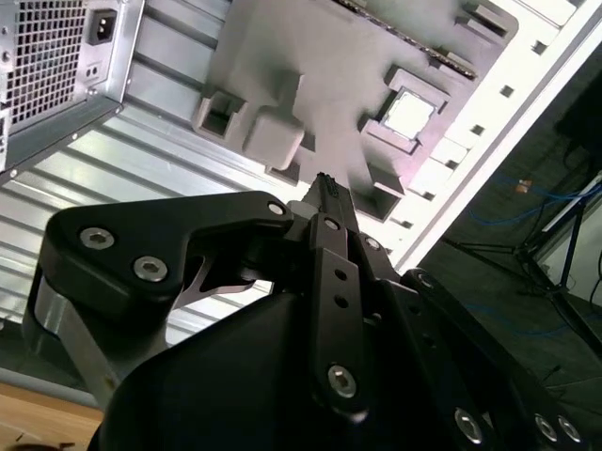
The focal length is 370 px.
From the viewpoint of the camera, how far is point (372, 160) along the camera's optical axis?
36.6 cm

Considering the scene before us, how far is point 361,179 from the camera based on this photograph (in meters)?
0.379

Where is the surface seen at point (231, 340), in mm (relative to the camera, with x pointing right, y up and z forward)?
(-13, -23, 72)

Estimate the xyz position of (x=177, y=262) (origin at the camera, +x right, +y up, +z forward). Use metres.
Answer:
(-0.027, -0.009, 0.081)

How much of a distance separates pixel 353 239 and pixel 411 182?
0.275m

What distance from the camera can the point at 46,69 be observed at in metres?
0.234

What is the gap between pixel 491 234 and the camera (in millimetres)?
1422

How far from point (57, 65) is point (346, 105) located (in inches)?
8.81

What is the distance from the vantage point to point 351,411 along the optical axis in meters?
0.062

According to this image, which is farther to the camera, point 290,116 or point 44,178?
point 44,178

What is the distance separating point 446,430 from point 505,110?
353mm

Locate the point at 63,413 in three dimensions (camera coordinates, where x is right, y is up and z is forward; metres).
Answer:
(-0.566, -0.459, 0.882)

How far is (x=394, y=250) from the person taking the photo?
1.417 feet

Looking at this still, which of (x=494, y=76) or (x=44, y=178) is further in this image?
(x=44, y=178)

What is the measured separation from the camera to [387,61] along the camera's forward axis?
31.7 cm

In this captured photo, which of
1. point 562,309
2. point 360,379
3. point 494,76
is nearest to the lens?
point 360,379

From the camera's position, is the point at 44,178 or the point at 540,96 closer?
the point at 540,96

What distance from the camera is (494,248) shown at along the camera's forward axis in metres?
1.428

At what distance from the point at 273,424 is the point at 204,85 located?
0.327 metres

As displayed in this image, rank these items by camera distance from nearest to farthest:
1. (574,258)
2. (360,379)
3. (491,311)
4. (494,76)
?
(360,379), (494,76), (574,258), (491,311)

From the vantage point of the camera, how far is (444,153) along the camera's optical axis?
367 mm

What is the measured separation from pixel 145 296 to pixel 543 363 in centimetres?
226.1

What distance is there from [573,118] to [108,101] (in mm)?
1358
